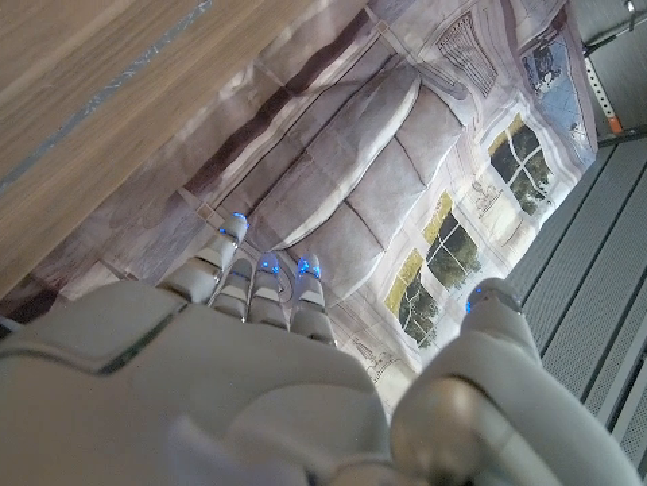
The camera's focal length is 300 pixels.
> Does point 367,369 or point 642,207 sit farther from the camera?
point 642,207
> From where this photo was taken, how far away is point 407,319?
about 74 cm
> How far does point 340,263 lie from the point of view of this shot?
about 62 cm
